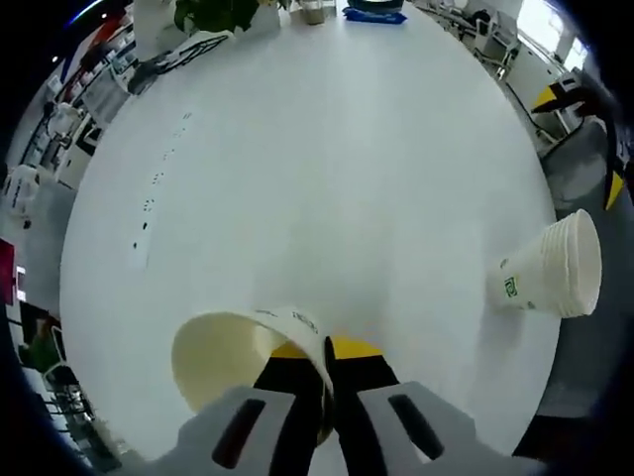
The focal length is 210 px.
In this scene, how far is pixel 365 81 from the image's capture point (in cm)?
23.9

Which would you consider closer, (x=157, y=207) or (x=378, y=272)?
(x=378, y=272)

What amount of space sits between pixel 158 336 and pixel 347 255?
9.52 inches

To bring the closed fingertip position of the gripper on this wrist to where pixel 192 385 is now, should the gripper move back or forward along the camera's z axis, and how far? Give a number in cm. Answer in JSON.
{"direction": "back", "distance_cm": 4.2}

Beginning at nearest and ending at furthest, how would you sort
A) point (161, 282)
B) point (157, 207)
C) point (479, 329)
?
1. point (479, 329)
2. point (161, 282)
3. point (157, 207)

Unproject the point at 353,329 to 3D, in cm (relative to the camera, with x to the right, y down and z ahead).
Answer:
(2.5, 7.7, 16.1)

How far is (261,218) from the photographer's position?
7.65 inches

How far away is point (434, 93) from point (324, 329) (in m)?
0.341

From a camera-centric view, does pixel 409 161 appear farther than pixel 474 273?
Yes

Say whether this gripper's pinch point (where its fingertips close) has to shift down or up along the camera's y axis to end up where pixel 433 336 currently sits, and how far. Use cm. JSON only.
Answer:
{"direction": "down", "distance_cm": 3.8}

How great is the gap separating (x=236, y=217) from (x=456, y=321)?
0.770 feet

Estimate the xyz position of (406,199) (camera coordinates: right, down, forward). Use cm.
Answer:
(8.0, -3.5, 18.6)

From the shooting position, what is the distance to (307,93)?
239 mm

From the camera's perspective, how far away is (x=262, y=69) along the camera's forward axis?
27.5 centimetres

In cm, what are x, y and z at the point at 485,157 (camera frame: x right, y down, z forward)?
(20.8, -10.2, 19.2)

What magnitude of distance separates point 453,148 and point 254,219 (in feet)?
0.783

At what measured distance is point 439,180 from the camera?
0.188 meters

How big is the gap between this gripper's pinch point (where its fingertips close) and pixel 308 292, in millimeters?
50

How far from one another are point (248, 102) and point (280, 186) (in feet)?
0.551

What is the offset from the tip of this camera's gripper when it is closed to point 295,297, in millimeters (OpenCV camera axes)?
(-20, 1, 48)

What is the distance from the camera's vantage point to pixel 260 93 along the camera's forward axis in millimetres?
250

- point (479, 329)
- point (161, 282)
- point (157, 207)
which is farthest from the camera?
point (157, 207)

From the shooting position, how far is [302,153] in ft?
0.688

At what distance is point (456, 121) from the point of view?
0.209m

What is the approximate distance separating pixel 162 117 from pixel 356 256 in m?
0.452

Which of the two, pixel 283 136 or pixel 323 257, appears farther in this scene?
pixel 283 136

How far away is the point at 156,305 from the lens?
7.13 inches
